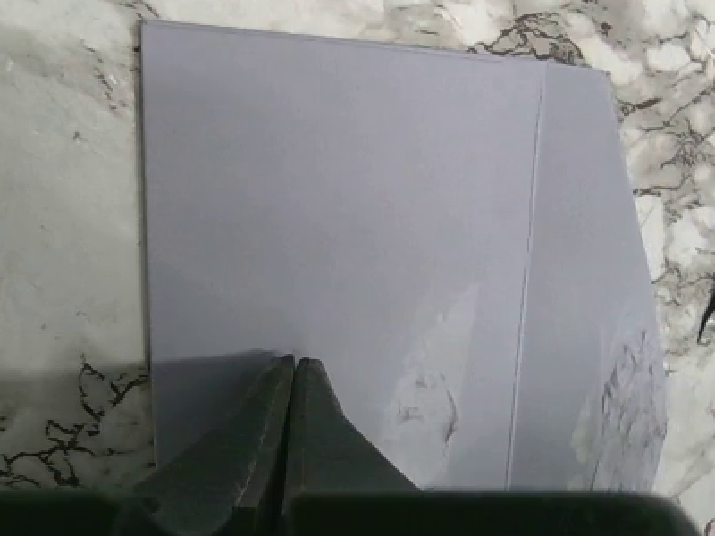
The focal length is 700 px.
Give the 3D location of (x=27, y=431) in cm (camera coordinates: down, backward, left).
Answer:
(2.9, -12.1, 5.9)

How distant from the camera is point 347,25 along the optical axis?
0.484ft

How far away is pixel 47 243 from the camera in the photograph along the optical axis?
0.386ft

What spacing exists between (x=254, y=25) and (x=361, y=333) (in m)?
0.073

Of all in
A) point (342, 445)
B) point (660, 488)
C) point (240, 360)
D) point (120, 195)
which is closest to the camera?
point (342, 445)

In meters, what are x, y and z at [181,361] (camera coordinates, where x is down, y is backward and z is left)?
(0.019, -0.137, 0.035)

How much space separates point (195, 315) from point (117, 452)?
3.1 cm

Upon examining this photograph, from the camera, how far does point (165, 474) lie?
0.084 metres

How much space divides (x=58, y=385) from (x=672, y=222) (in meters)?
0.206

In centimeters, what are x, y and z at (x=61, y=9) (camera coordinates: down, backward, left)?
(-4.2, -11.3, 4.8)

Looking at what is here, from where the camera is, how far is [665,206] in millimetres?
239

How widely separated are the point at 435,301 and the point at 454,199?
0.026 m

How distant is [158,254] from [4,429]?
0.041 meters

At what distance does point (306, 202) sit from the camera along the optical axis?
0.150 m

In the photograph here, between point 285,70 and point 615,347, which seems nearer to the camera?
point 285,70

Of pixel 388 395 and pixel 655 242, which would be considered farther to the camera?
pixel 655 242

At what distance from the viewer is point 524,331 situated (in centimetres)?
20.2

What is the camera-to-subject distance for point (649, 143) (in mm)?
226

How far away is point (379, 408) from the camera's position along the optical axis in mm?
174

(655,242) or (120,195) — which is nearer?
(120,195)

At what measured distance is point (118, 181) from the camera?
0.123 metres

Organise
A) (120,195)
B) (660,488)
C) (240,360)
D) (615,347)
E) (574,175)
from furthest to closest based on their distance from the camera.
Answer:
(660,488), (615,347), (574,175), (240,360), (120,195)
